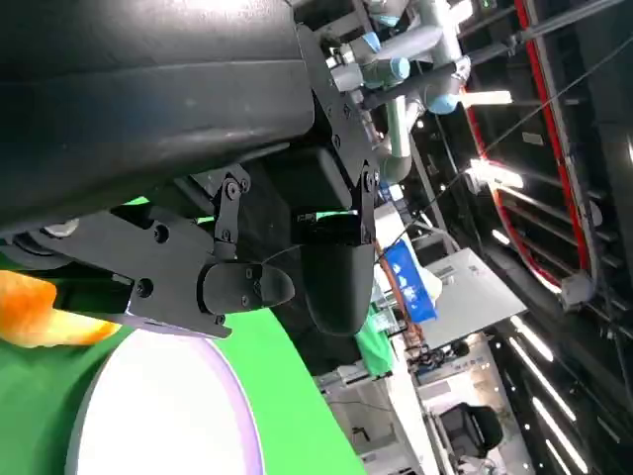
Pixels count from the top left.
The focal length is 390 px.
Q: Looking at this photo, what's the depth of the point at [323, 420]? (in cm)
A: ~62.1 centimetres
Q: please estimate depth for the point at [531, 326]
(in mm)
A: ~5562 millimetres
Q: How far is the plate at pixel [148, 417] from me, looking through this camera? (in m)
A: ~0.272 metres
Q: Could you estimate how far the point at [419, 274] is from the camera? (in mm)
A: ~1092 millimetres
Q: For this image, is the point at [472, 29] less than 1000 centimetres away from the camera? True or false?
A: true
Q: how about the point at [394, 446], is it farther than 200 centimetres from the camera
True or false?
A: false
